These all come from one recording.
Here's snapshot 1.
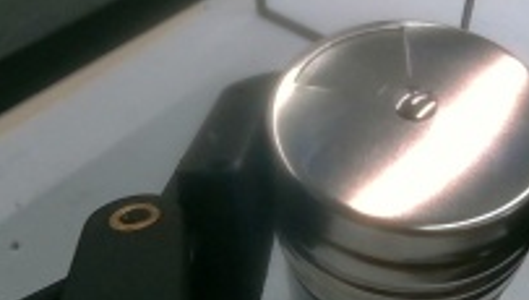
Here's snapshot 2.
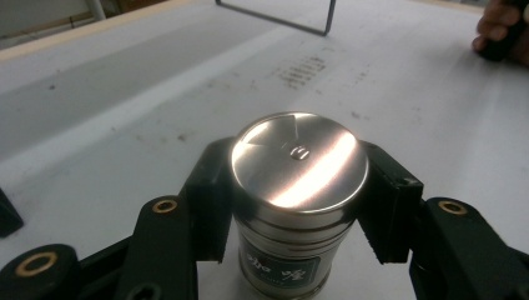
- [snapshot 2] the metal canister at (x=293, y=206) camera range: 0.059 m.
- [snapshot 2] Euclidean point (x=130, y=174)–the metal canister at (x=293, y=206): 0.157 m.
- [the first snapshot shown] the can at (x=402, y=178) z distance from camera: 0.062 m.
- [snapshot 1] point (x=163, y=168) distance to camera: 0.404 m.
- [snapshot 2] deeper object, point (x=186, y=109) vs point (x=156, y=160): Point (x=186, y=109).
